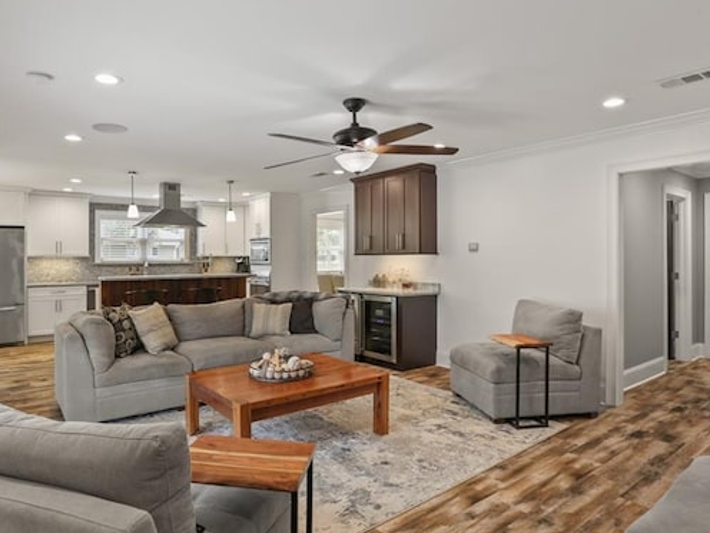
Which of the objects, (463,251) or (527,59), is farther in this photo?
(463,251)

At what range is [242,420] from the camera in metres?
2.88

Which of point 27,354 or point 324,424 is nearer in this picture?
point 324,424

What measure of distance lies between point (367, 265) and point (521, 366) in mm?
3494

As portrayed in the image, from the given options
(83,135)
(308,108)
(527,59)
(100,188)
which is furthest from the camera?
(100,188)

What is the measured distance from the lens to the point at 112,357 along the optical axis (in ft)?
12.6

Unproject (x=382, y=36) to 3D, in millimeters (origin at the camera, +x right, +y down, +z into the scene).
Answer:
(140, -1182, 2479)

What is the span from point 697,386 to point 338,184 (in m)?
5.06

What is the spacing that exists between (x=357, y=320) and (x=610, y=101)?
3.76 metres

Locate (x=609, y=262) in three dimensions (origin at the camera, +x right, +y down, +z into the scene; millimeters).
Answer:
(2287, -32, 4453)

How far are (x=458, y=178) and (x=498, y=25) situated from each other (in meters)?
3.39

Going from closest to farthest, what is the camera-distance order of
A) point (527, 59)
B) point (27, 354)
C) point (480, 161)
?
1. point (527, 59)
2. point (480, 161)
3. point (27, 354)

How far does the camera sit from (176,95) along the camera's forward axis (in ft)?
10.7

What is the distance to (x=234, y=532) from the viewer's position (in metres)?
1.46

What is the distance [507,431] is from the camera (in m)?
3.71

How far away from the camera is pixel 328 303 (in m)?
5.28

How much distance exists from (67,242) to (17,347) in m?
1.88

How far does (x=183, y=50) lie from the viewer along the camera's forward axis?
102 inches

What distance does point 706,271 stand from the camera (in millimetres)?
6435

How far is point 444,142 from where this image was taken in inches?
187

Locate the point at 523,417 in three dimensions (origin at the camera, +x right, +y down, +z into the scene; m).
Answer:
(1.36, 1.22, 3.95)

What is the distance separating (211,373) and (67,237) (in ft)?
19.1

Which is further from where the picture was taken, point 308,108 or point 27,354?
point 27,354
